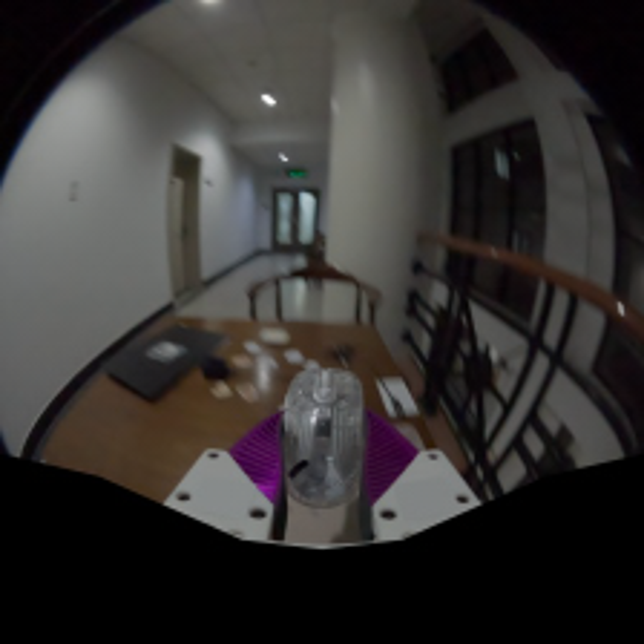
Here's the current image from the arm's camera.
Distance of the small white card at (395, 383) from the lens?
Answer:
50.4 centimeters.
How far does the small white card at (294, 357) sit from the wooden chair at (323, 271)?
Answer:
91.8 centimeters.
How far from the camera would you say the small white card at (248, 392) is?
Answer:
45.8 centimeters.
